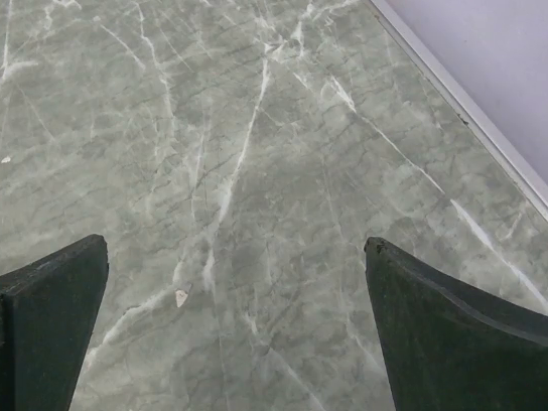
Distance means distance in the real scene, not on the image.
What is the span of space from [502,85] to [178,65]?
220 millimetres

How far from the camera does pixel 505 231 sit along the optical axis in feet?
0.79

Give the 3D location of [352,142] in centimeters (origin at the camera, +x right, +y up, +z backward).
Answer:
(4.6, 3.8, -26.4)

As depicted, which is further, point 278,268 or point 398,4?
point 398,4

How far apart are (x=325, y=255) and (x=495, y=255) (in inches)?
3.50

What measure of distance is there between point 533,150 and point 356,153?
0.12 m

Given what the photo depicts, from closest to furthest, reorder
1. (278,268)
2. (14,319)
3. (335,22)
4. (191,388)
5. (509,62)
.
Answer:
(14,319), (191,388), (278,268), (509,62), (335,22)

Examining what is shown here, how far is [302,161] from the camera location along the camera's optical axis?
255 mm

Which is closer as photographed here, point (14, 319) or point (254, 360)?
point (14, 319)

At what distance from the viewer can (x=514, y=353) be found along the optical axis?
6.7 cm

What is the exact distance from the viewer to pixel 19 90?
0.880 feet

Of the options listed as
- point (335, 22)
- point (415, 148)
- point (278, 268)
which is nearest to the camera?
point (278, 268)

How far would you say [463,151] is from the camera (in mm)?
266

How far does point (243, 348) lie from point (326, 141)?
128mm

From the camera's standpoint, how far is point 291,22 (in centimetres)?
31.1

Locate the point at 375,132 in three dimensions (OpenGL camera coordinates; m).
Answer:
(0.061, 0.045, -0.268)

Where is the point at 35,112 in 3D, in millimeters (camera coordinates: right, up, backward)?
(-148, 58, -261)

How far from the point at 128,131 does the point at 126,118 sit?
0.01 m

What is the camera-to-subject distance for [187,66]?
0.935 ft

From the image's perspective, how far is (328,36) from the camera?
306mm

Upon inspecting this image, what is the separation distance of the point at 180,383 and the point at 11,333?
119 mm

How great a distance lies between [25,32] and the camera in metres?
0.29

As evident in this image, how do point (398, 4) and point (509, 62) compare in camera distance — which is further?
point (398, 4)
